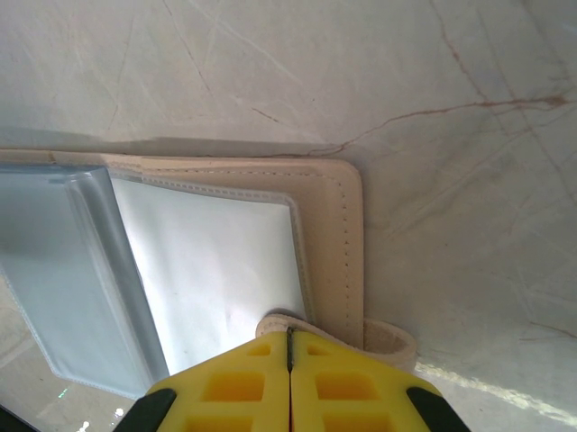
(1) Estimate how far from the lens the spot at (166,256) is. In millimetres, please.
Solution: 108 millimetres.
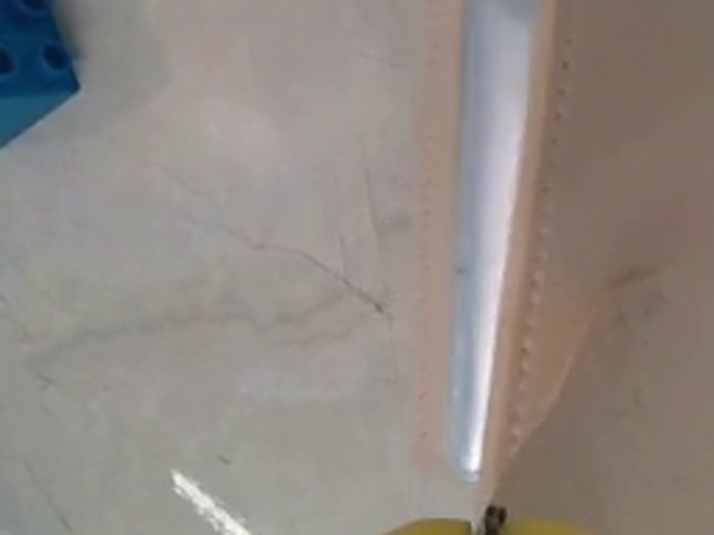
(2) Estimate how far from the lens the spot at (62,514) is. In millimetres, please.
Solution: 327 millimetres.
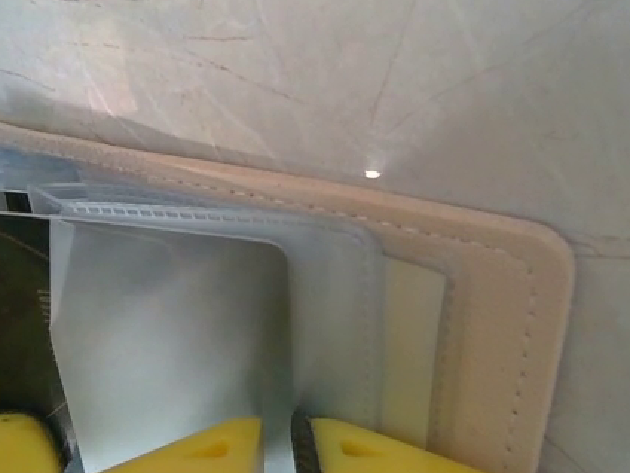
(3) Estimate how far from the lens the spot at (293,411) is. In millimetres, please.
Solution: 87 millimetres.
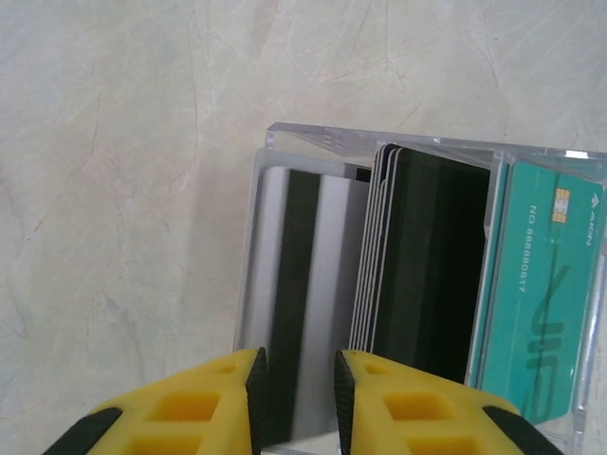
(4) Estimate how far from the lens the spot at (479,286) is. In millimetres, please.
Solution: 110 millimetres.
